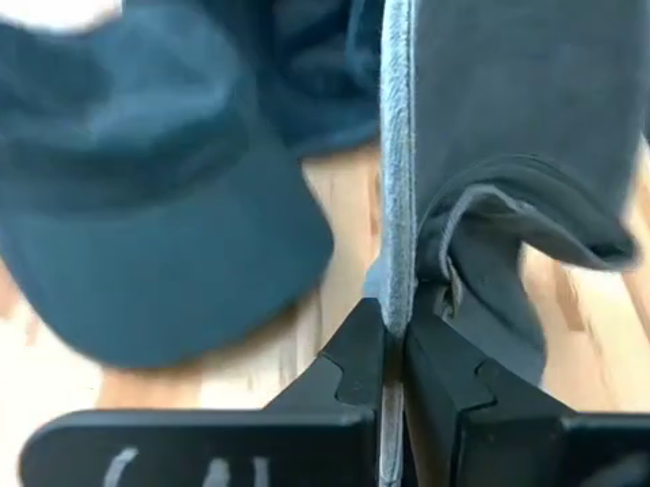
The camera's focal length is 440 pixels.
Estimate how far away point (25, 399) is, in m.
0.183
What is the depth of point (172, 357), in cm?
19.2
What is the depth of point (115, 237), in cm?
19.6
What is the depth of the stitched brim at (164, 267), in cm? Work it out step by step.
Physical size ≈ 14.8 cm
Edges: (26, 297), (329, 233)
Size in pixels = √((329 − 26)² + (297 − 233)²) = 310 px
Distance = focal length × physical size ÷ size in pixels = 440 × 14.8 ÷ 310 = 21.0 cm
